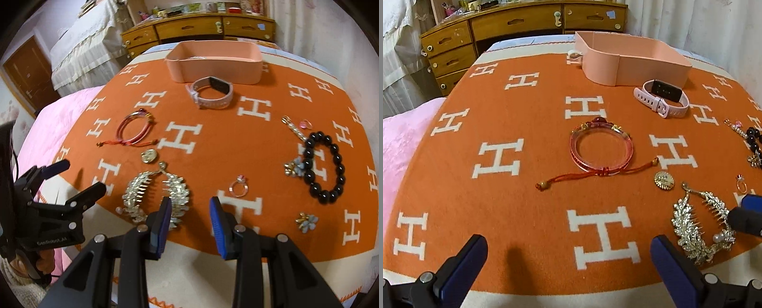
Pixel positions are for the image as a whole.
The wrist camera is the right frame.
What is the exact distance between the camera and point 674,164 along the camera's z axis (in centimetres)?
17.0

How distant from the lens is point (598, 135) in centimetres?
19.2

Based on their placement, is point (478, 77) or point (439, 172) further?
point (478, 77)

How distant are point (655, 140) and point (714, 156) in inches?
3.13

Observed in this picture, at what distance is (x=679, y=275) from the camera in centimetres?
6.6

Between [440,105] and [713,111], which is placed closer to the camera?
[713,111]

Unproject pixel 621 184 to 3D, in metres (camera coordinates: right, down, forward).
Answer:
(0.041, 0.025, 0.155)

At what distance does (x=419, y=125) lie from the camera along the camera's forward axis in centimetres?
42.0

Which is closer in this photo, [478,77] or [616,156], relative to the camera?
[616,156]

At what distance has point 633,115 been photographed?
215 mm

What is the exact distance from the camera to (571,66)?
300 millimetres

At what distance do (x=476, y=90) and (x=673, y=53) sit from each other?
0.346m

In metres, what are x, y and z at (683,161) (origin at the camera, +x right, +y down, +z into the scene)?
(0.112, 0.004, 0.173)

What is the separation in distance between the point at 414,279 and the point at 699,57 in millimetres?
751

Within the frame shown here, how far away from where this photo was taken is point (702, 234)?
124 millimetres

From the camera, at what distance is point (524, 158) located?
0.173 metres

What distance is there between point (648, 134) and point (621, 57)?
0.110m

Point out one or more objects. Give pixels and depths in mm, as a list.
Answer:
- orange blanket (537, 227): 132 mm
